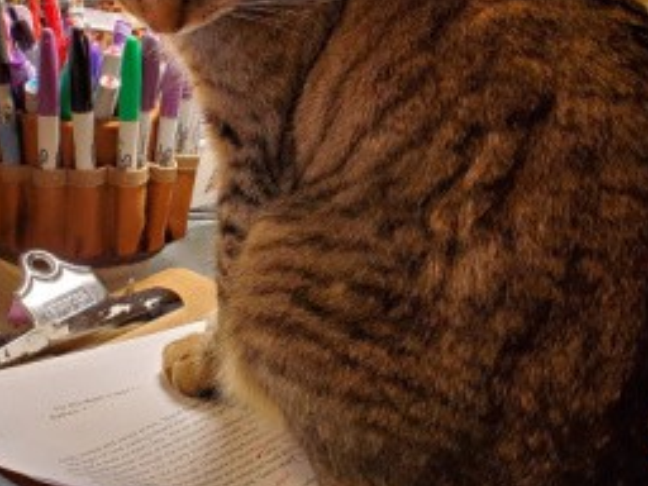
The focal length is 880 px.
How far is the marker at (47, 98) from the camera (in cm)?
85.3
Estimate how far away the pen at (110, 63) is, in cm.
90.3
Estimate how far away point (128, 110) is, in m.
0.885
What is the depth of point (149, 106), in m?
0.926
